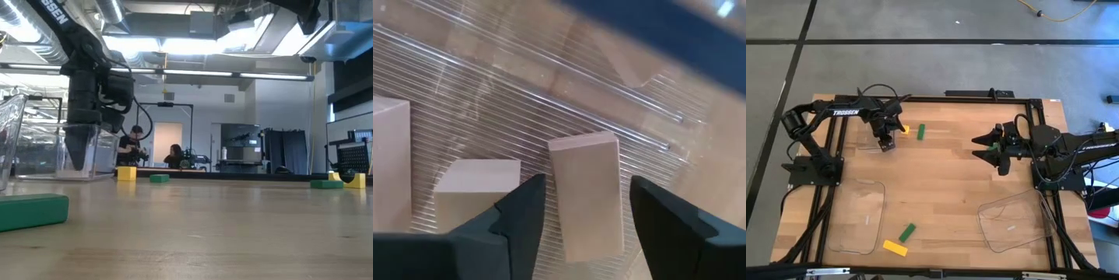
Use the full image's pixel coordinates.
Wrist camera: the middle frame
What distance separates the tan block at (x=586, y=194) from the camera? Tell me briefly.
Around 107 mm.
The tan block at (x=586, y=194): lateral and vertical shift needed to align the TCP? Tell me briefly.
Translate 2 mm to the left and 2 mm down.
